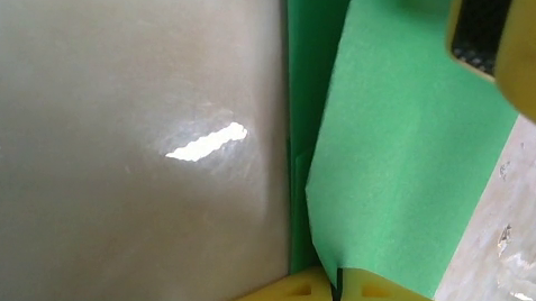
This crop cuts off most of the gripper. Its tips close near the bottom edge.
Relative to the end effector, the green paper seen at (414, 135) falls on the right.
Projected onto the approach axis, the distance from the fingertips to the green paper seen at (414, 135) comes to 21 mm.
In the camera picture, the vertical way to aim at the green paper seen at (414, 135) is up.
